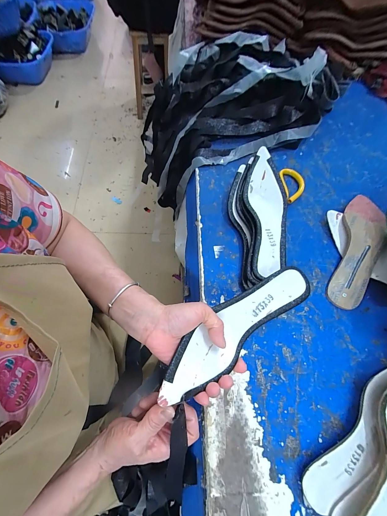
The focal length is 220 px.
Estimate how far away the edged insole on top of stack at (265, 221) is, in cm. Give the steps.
Edges: (259, 149), (275, 272)
Physical span ≈ 22.0 cm
Apparent span = sqrt((275 - 259)^2 + (272 - 149)^2) = 124 px
Depth = focal length * physical span / apparent span = 220 * 22.0 / 124 = 39.0 cm
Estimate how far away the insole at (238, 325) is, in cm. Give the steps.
Edges: (159, 400), (298, 270)
Physical span ≈ 24.7 cm
Apparent span = sqrt((298 - 159)^2 + (400 - 270)^2) = 190 px
Depth = focal length * physical span / apparent span = 220 * 24.7 / 190 = 28.6 cm
